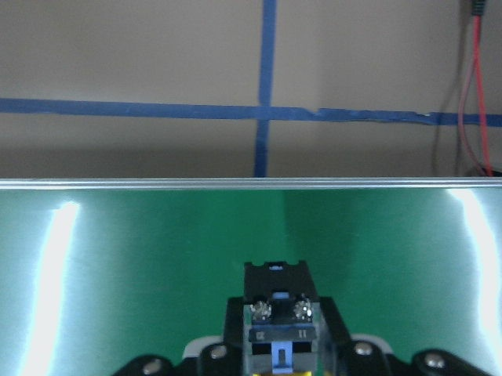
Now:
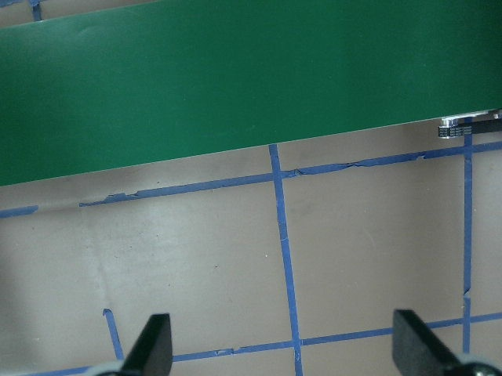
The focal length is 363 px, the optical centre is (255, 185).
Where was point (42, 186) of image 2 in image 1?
out of view
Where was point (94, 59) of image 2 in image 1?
out of view
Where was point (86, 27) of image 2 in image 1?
out of view
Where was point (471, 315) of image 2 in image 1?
out of view
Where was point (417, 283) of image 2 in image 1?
out of view
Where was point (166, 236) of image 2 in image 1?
out of view
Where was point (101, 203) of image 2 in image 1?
out of view
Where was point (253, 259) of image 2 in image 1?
out of view
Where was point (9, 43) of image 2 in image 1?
out of view
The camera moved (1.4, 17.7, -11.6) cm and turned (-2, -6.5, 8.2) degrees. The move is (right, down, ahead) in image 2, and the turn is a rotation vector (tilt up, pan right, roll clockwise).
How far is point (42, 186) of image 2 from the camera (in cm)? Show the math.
Match in image 1: out of view, so can't triangulate
Depth by eye: about 44.8 cm
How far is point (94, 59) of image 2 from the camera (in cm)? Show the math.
Match in image 1: out of view, so can't triangulate
Depth by eye: about 35.1 cm
